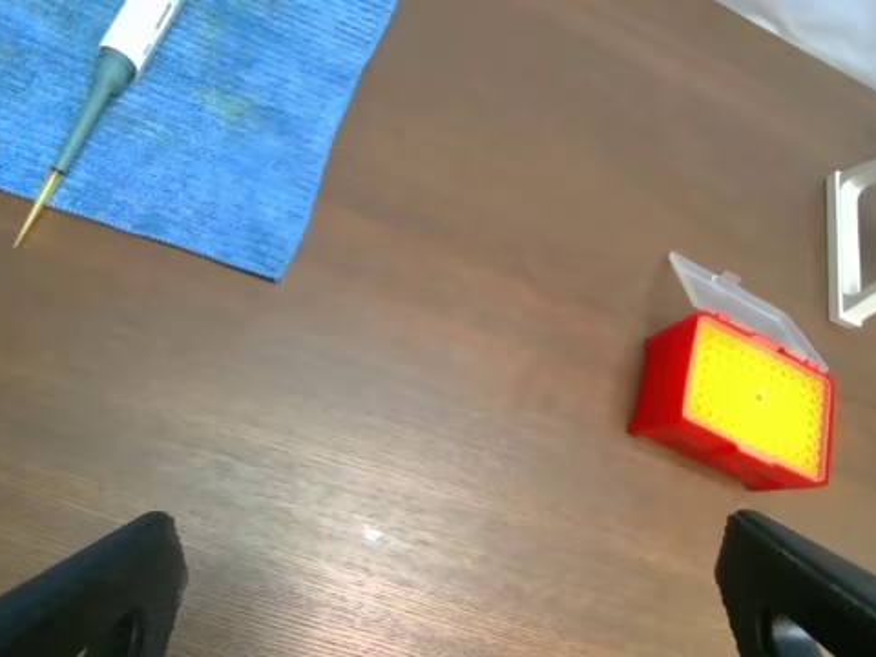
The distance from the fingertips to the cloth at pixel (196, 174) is 13.7 inches.
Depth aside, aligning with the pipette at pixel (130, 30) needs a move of 8.5 inches to the left and 3.1 inches up.
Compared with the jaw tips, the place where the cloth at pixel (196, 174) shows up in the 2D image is higher.
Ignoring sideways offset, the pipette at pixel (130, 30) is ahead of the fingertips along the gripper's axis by 13.2 inches.
